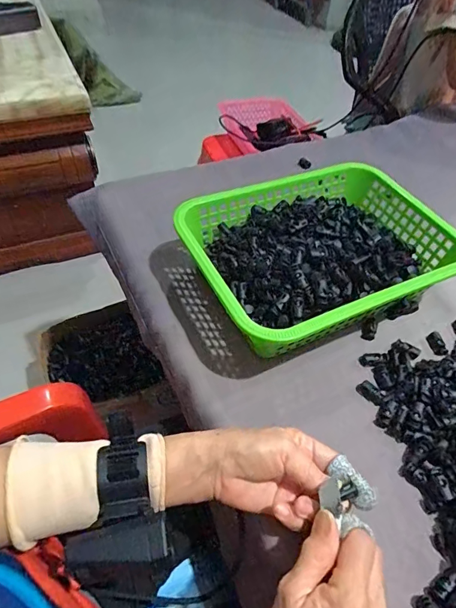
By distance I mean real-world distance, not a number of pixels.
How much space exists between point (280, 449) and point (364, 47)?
1147 millimetres

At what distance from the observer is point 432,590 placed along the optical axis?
11.84 inches

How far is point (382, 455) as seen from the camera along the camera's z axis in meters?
0.376

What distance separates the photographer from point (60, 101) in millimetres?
894

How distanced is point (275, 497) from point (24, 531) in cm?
18.3

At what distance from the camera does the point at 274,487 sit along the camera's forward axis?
0.326m

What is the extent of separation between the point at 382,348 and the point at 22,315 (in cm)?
93.9

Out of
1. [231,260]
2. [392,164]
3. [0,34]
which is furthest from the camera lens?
[0,34]

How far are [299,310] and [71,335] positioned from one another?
1.995 feet

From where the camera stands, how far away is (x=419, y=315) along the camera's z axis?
1.587 feet

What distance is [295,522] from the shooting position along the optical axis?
0.301 meters

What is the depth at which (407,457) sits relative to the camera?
36.8 centimetres

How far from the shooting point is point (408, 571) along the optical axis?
1.036 ft

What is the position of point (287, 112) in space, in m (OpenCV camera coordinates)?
(0.183, -0.589, 1.267)

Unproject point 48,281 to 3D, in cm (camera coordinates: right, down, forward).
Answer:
(-49.1, -6.2, 113.0)

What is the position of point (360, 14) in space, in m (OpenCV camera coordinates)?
(0.328, -0.716, 1.022)

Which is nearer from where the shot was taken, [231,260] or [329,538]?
[329,538]

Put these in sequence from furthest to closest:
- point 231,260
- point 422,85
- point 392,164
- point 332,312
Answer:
1. point 422,85
2. point 392,164
3. point 231,260
4. point 332,312

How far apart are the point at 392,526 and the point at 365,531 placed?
76 millimetres

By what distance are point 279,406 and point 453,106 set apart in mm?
840

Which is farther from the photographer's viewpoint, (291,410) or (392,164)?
(392,164)

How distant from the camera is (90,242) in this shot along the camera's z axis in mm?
1191

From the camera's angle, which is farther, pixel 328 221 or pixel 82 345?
pixel 82 345
